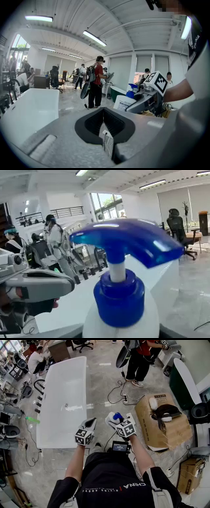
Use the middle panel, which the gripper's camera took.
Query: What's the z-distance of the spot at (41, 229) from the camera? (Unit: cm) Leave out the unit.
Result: 783.7
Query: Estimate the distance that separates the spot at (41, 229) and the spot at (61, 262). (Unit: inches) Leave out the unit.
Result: 274.7
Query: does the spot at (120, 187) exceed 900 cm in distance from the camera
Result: no
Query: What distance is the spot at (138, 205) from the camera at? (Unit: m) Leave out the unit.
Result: 6.154
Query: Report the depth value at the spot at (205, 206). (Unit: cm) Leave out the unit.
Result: 363.5
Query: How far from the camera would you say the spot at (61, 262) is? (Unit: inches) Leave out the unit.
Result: 93.2
